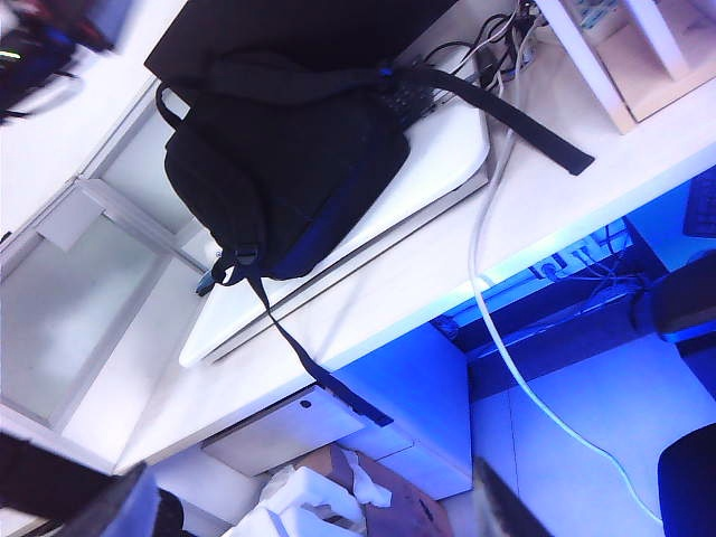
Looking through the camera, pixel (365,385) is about 106.3 centimeters away.
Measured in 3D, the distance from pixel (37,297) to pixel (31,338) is 10.2 centimeters.
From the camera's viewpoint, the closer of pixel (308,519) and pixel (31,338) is pixel (308,519).
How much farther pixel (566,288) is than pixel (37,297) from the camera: 23.8 centimeters.
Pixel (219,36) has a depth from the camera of 88.1 centimeters.
